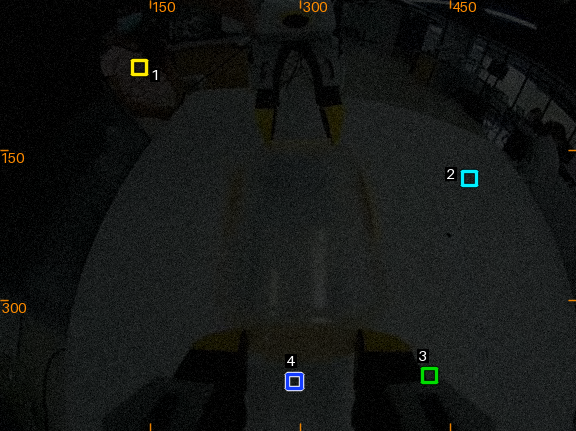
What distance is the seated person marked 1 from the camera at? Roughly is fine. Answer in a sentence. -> Its depth is about 697mm.
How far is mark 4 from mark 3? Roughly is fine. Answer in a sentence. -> It's about 167mm.
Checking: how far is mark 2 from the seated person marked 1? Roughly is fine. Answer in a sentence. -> I get 1308mm.
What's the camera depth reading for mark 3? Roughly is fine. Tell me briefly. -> 182mm from the camera.
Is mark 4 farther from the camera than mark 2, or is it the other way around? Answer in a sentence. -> Mark 2 is deeper.
